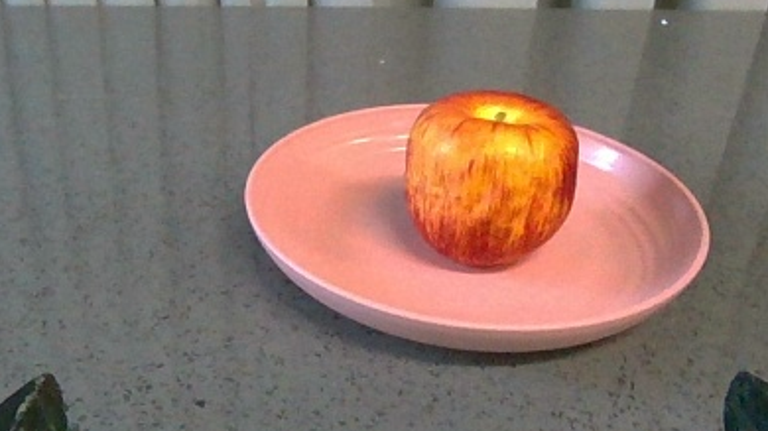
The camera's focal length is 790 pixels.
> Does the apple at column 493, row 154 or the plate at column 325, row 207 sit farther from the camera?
My answer is the plate.
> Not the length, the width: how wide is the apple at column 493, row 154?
My estimate is 6.6 centimetres.
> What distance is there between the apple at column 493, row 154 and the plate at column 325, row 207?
Roughly 10.0 centimetres in a straight line.
